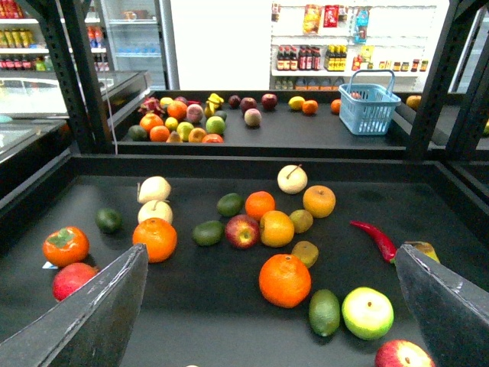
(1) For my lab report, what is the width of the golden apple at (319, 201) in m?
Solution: 0.084 m
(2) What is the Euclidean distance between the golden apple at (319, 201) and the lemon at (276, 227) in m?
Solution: 0.165 m
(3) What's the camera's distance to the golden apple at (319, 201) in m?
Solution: 0.785 m
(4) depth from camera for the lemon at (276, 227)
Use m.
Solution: 0.687 m
